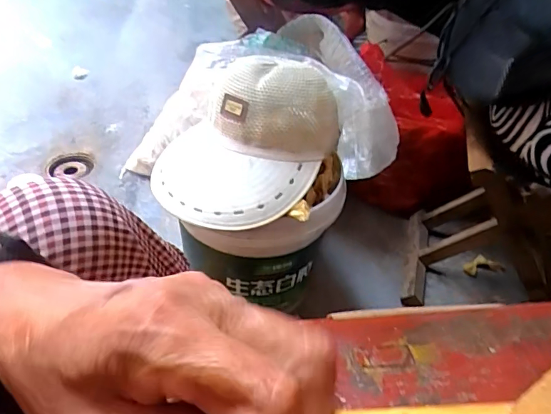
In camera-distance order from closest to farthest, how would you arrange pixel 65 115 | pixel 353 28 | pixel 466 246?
pixel 466 246 < pixel 353 28 < pixel 65 115

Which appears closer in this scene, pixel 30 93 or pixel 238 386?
pixel 238 386

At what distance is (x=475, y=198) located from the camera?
88.5 centimetres

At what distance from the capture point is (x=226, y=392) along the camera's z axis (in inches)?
4.52

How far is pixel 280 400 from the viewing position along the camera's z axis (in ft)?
0.375

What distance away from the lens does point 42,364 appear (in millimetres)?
133

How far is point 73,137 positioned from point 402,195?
2.833 ft

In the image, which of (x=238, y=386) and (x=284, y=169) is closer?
(x=238, y=386)

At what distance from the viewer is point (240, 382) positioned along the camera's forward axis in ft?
0.374

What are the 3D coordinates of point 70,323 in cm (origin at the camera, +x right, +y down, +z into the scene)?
(-6.5, 3.7, 13.4)

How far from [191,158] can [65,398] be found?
48.9 cm

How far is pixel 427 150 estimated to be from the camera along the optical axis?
0.910m

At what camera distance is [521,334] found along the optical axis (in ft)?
0.924

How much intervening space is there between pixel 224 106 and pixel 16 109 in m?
1.130

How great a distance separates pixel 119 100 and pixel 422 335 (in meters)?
1.228

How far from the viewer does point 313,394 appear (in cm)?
13.3

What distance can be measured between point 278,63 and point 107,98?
0.923m

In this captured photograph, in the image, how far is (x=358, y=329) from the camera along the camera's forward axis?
0.268m

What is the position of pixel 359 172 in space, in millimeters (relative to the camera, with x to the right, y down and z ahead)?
(148, -61, 791)

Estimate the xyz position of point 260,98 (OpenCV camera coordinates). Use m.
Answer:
(-0.020, -0.139, 0.562)

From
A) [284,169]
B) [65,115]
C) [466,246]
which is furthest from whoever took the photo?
[65,115]

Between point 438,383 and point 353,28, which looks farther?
point 353,28

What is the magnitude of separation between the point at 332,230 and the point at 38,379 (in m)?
0.773
